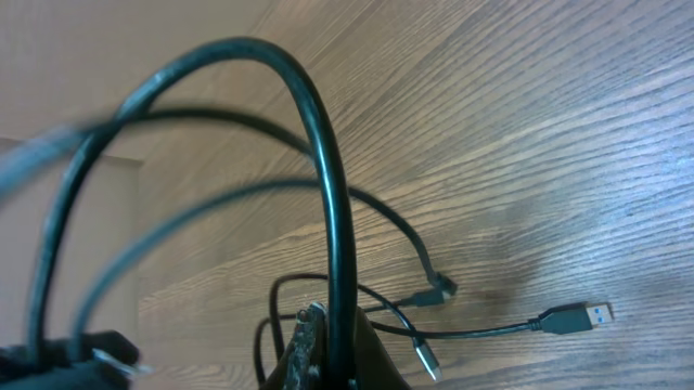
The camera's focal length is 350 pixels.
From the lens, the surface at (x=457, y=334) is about 294 millimeters away.
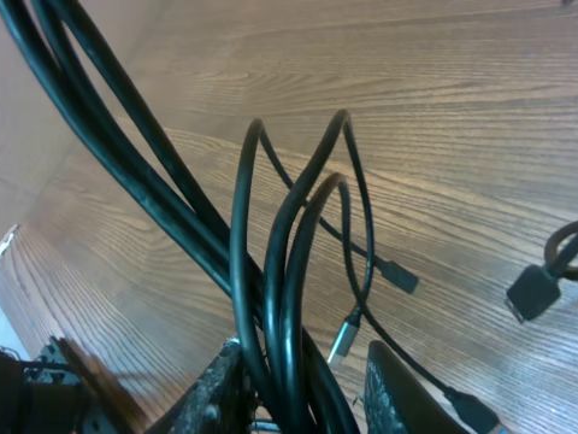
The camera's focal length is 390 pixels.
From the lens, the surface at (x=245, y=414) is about 81 millimeters away.
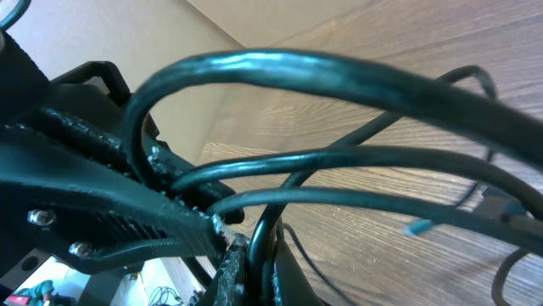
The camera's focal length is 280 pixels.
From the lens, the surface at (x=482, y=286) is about 266 millimeters away.
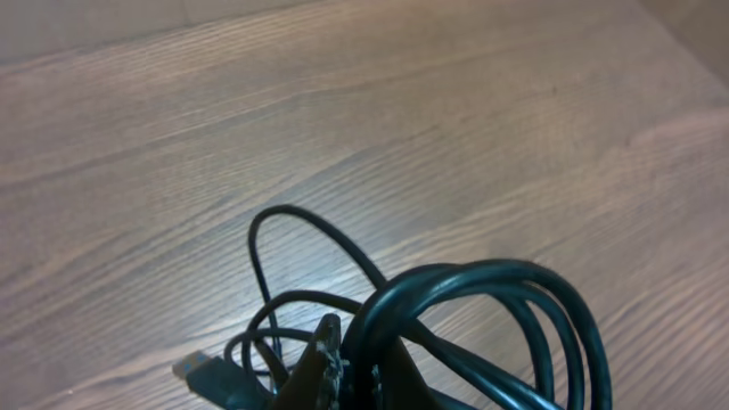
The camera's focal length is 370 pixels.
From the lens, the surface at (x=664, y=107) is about 549 millimeters away.
